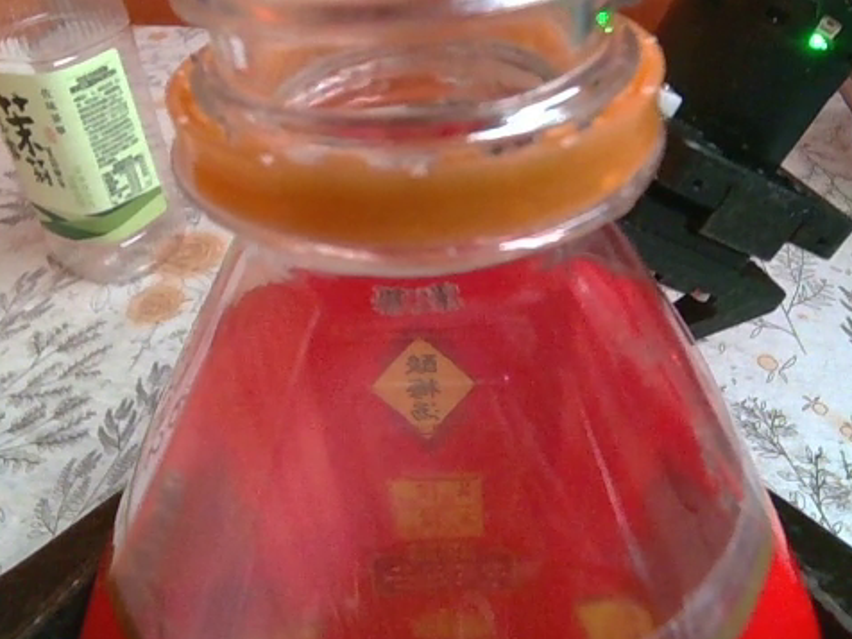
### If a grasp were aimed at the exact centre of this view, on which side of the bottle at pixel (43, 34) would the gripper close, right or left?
right

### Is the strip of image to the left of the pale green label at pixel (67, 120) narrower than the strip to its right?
yes

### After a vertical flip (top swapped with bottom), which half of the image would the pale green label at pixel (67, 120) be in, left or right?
left

